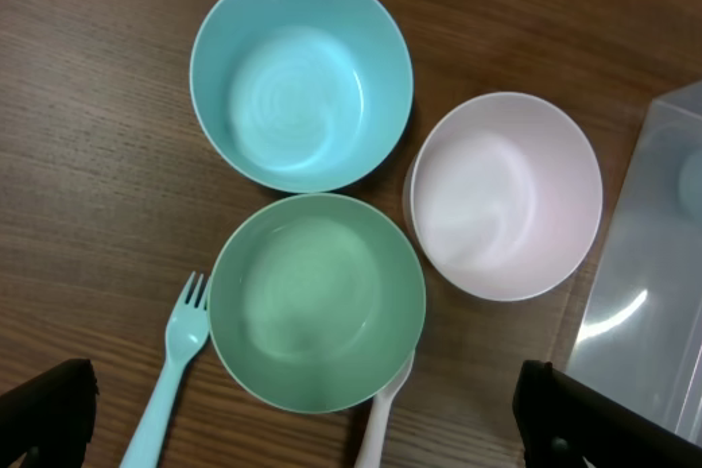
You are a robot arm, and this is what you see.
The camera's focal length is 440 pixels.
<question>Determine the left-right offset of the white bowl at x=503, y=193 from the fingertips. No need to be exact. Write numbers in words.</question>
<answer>Right: thirteen centimetres.</answer>
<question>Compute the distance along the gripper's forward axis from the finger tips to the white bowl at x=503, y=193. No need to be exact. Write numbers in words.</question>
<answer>Twenty centimetres.</answer>
